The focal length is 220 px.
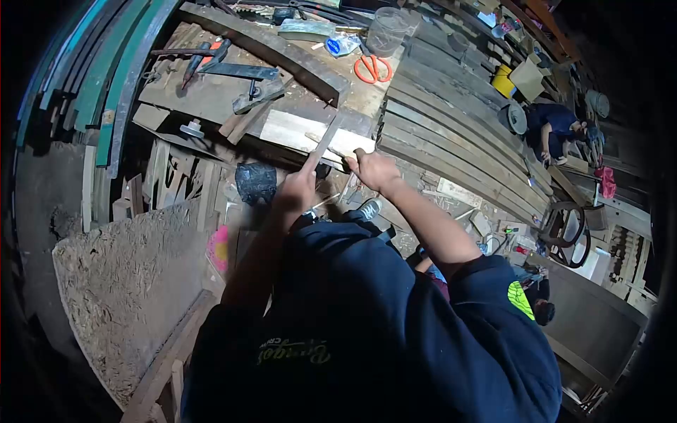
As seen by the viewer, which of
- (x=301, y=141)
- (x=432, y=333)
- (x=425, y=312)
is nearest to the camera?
(x=432, y=333)

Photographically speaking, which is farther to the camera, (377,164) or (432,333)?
(377,164)

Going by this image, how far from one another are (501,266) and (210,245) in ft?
4.827

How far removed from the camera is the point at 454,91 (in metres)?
1.335

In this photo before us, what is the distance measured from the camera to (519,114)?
3.966 feet

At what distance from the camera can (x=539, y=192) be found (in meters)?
1.393

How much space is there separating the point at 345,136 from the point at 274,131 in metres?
0.179

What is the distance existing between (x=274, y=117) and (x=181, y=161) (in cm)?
84.6

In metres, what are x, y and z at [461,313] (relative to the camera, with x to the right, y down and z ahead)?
(0.159, 0.123, 0.220)

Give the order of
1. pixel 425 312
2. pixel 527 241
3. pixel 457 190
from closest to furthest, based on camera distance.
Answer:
1. pixel 425 312
2. pixel 457 190
3. pixel 527 241

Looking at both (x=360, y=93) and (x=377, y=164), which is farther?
(x=360, y=93)

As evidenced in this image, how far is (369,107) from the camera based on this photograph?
53.6cm

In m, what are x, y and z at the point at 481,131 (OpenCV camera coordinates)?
(1.186, -0.692, 1.370)

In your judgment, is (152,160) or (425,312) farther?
(152,160)

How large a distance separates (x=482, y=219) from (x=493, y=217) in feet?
0.538

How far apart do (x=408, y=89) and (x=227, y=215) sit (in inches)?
59.03

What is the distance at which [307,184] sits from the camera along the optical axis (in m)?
0.453

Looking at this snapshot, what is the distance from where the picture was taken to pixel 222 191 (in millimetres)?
1212

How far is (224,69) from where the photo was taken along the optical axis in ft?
1.544

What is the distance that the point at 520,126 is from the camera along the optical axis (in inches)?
48.17

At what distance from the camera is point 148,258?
0.619 meters

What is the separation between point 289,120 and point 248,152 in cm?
82.5

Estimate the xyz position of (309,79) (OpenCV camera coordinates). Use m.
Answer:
(-0.070, -0.365, 0.495)
